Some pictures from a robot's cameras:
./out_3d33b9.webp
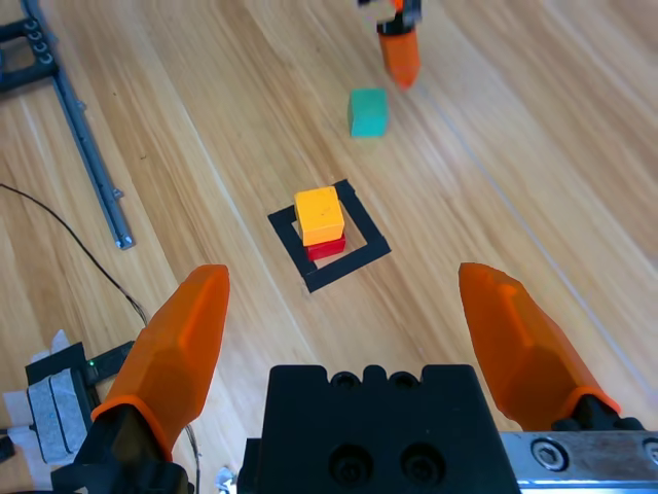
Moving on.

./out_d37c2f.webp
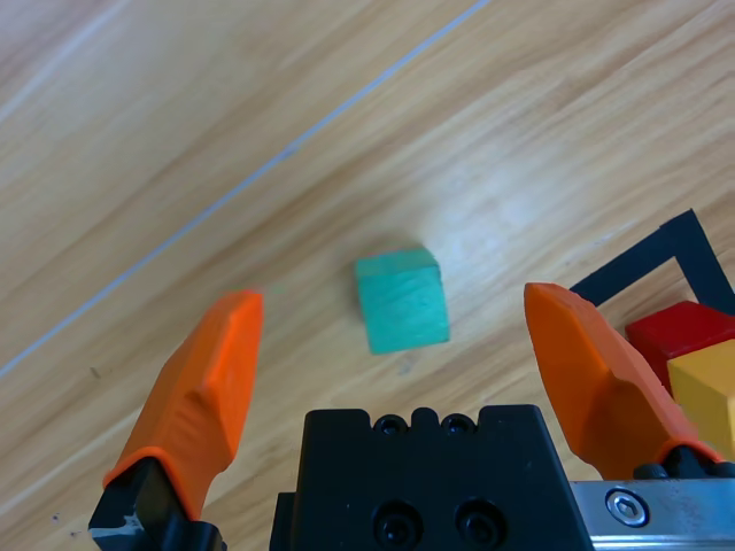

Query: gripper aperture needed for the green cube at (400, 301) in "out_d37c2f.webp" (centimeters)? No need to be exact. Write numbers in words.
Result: four centimetres
